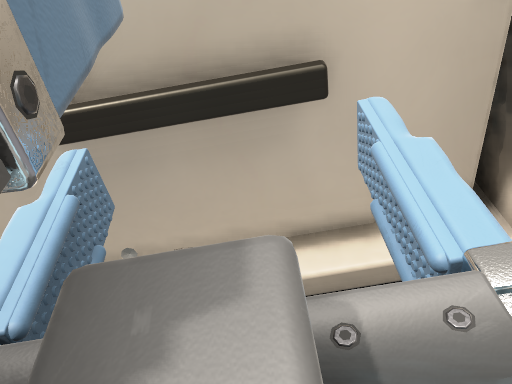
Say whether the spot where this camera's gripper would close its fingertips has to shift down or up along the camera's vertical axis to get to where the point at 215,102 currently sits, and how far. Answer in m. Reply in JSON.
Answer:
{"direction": "up", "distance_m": 0.080}

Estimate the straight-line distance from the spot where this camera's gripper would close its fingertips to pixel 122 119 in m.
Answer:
0.325

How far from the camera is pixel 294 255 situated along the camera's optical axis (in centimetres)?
5.5

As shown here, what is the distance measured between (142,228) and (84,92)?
8.53 inches

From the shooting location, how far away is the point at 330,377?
63 mm

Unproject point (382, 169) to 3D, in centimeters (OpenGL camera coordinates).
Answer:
(3.5, 0.6, -11.8)

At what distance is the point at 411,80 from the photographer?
0.509 meters

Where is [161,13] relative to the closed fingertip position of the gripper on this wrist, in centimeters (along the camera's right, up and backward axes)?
(-8.6, 17.0, -28.1)

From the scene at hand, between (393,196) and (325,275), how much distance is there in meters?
0.505

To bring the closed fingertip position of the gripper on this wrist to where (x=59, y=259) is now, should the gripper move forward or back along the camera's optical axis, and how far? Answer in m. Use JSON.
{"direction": "back", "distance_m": 0.039}

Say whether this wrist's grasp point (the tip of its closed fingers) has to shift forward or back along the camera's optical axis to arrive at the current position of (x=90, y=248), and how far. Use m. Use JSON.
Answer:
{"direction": "back", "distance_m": 0.019}

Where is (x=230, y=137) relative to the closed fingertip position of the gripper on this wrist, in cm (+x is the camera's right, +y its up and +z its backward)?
(-2.2, 5.5, -38.0)

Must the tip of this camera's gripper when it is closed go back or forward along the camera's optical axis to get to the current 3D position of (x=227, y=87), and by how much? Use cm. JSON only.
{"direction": "forward", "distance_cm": 27.9}

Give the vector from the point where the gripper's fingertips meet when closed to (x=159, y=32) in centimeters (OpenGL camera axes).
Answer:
(-9.1, 15.5, -29.3)

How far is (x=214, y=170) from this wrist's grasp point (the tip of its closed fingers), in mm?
413

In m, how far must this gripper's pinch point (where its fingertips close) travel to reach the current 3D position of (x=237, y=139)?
0.387

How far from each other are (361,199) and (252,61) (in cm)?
26.4

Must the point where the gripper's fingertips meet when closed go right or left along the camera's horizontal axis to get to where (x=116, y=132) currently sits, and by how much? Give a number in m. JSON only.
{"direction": "left", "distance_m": 0.139}

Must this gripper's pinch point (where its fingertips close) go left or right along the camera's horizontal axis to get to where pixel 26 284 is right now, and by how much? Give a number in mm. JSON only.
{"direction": "left", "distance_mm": 45}

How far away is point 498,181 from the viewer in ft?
2.035
